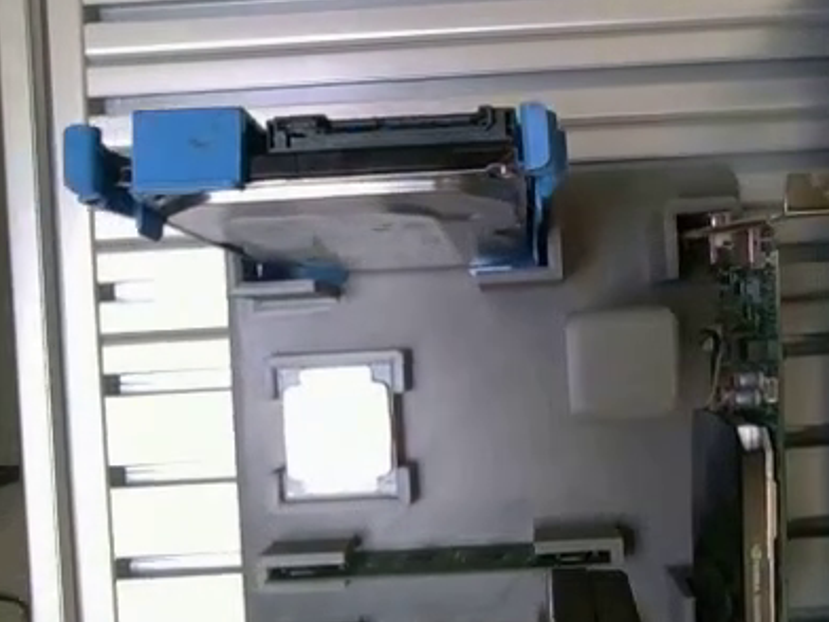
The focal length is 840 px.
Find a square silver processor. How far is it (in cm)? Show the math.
Position in the image: (337, 398)
Edge pixels: (340, 354), (343, 500)
Span in the image = √((343 - 340)² + (500 - 354)²) = 146 px
Real span ≈ 5.9 cm
Depth = focal length × real span / span in the image = 840 × 5.9 / 146 = 33.9 cm
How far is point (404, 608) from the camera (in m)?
0.349
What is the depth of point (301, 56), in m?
0.360
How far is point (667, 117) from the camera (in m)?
0.358
